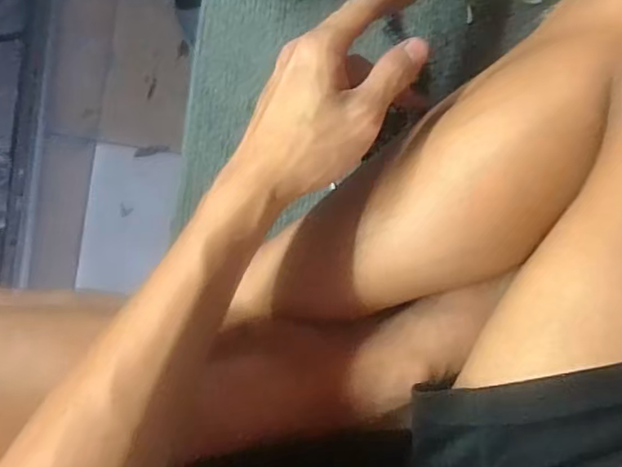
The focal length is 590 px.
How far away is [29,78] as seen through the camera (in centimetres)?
128.8

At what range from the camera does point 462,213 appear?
0.330m

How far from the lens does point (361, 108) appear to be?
313mm

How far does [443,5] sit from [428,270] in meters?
0.208

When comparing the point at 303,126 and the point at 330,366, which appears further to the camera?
the point at 330,366

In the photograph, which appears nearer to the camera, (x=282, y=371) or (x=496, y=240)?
(x=496, y=240)

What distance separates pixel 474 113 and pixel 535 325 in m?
0.122

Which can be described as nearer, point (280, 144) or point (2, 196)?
point (280, 144)

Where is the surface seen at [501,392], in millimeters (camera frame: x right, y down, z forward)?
(105, 85, 338)

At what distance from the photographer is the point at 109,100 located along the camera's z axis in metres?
1.423

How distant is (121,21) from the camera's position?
1382mm

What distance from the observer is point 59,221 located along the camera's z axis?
4.656 ft

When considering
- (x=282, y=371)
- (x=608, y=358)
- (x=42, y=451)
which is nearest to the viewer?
(x=42, y=451)

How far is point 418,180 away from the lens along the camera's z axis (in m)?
0.341

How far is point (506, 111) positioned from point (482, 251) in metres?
0.082

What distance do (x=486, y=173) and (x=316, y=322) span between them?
152 millimetres

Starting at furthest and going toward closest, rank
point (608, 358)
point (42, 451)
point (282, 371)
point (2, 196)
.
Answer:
point (2, 196)
point (282, 371)
point (608, 358)
point (42, 451)

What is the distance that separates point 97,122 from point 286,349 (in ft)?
3.894

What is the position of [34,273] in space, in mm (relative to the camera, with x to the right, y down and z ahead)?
(-628, 84, 1404)

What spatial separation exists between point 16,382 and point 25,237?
1147 mm

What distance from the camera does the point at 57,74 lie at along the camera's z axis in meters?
1.331

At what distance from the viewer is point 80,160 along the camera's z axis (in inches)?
55.82

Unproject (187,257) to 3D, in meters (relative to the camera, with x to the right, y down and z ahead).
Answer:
(-0.061, 0.011, 0.304)
